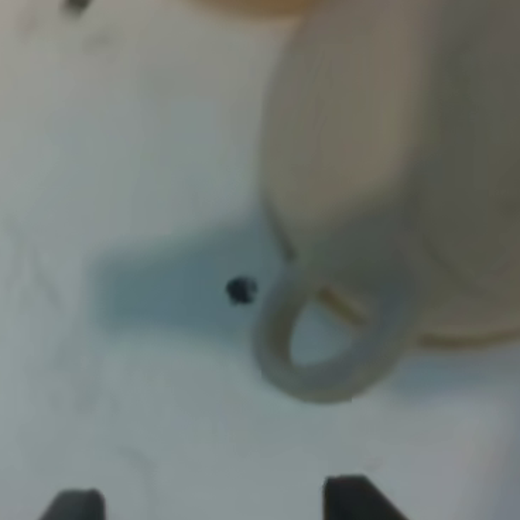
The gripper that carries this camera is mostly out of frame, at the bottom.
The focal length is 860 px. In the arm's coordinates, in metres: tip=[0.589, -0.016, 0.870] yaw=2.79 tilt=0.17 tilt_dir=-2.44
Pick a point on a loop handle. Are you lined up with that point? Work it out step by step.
Loop handle: at (329, 342)
Going straight down, the gripper lands at: (134, 317)
Offset right in the image ≈ 0.053 m
Offset up in the image ≈ -0.007 m
Image right, in the arm's axes = (cos(yaw), sin(yaw)) = (cos(2.79), sin(2.79)) = (-0.939, 0.344)
Image up, in the arm's axes = (-sin(yaw), cos(yaw)) = (-0.344, -0.939)
Move = offset right · image right + offset up · image up = 0.053 · (-0.939, 0.344) + (-0.007) · (-0.344, -0.939) = (-0.047, 0.025) m
Goal = tip + move = (0.589, -0.016) + (-0.047, 0.025) = (0.542, 0.009) m
Length of the move = √((-0.047)² + 0.025²) = 0.053 m
Lined up (within 0.02 m)? 0.053 ≥ 0.02, so no
